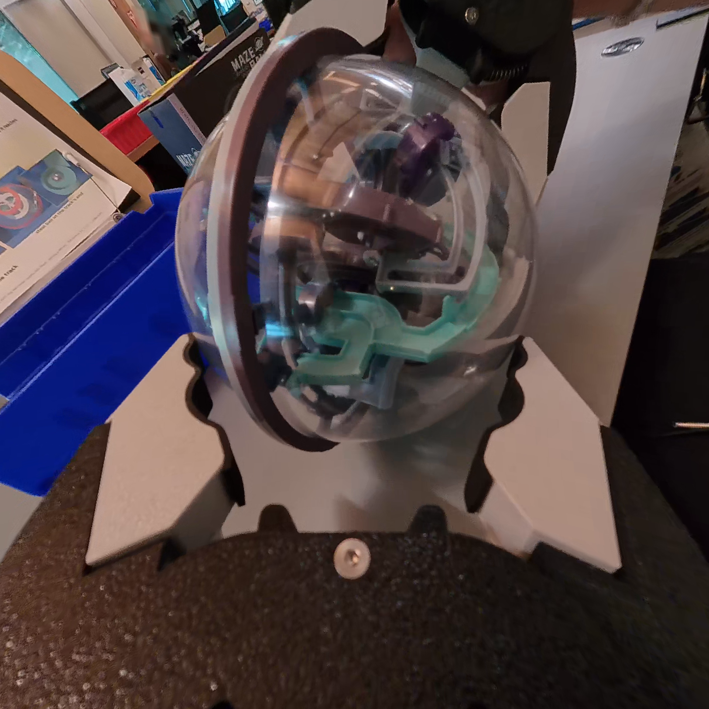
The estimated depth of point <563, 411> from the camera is 0.085 m.
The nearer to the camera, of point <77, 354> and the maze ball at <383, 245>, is the maze ball at <383, 245>.
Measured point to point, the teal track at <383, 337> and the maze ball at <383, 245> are 0.026 m apart.
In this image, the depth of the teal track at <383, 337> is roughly 0.086 m.
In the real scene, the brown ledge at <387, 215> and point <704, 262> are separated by 0.329 m, point to point.
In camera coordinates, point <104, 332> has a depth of 0.224 m.
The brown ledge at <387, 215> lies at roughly 0.079 m from the camera.
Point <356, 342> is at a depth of 0.086 m.
